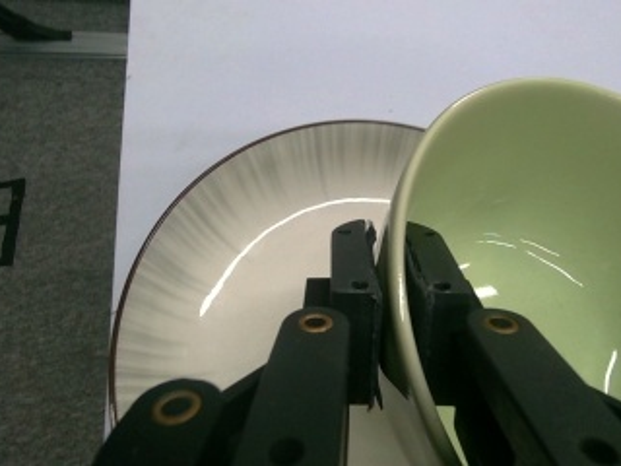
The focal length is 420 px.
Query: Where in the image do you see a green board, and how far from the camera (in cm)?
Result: I can't tell, because I don't see any green board.
Query: What distance separates point column 392, row 134 from the camera?
Result: 18.1 centimetres.
Query: Need the farther of point column 435, row 99 and point column 398, row 348 from the camera.
Result: Point column 435, row 99.
Query: Any white plate in view? (yes/no)
Result: Yes.
